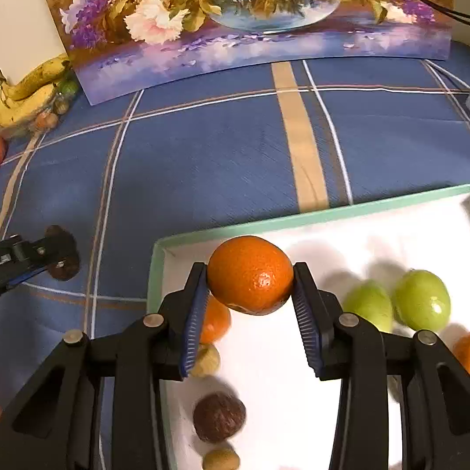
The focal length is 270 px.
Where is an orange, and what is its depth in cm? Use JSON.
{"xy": [249, 272], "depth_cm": 9.8}
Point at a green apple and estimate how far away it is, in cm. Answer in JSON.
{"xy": [420, 298], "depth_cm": 13.6}
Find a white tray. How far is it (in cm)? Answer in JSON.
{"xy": [449, 232], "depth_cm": 18.2}
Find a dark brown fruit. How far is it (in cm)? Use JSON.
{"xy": [220, 413], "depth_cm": 12.5}
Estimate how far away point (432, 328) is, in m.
0.130
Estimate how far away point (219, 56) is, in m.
0.318
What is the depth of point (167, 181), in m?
0.251
